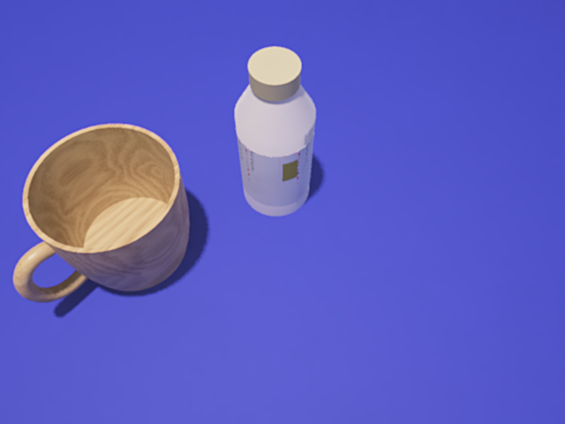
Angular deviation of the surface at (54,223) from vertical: 4°
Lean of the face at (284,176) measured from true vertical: 0°
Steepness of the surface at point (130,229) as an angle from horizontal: 0°
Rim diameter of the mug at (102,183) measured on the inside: 9 centimetres
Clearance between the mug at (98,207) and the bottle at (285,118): 4 centimetres
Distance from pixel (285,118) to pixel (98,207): 16 centimetres
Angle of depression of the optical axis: 60°
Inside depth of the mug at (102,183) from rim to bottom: 7 centimetres
